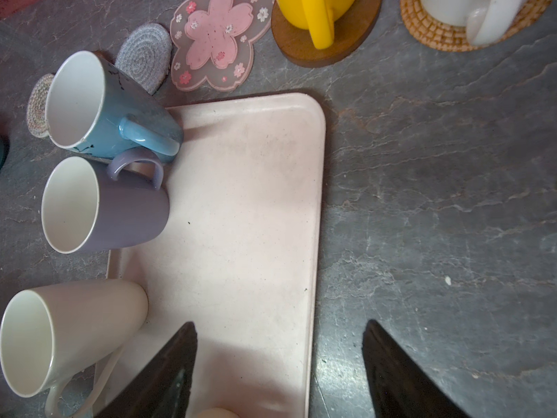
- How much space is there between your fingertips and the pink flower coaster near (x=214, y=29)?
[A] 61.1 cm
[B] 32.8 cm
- B
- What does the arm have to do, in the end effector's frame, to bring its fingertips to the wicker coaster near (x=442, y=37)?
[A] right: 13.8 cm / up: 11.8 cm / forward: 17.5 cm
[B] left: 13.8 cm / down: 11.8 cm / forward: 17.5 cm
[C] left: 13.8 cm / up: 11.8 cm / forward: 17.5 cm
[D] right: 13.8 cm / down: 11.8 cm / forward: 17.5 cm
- A
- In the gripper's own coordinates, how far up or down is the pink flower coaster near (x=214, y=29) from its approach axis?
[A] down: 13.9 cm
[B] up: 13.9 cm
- B
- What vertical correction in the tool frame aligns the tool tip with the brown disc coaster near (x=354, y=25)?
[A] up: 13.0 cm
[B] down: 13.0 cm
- A
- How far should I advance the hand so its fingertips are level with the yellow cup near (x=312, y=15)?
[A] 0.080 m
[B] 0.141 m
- B
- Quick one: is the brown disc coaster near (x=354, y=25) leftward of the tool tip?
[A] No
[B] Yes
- A
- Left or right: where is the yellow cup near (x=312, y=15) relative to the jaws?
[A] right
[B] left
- A
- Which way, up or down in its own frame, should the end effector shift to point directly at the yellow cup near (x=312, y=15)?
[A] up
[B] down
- A
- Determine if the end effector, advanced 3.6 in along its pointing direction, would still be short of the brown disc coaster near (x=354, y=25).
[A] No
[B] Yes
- B
